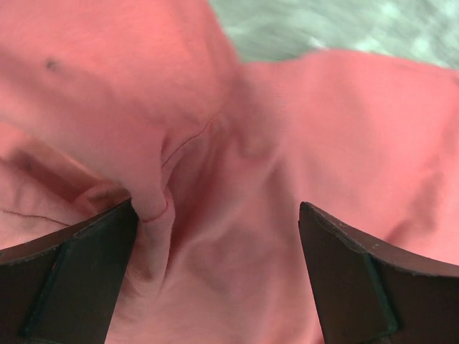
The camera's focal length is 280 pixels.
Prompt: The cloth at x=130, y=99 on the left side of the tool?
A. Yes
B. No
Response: A

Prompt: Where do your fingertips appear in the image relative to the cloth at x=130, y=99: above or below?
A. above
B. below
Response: B

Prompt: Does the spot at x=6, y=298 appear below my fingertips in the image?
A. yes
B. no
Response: A

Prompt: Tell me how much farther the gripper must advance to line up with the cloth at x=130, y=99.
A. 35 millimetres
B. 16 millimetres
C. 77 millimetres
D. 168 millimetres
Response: A

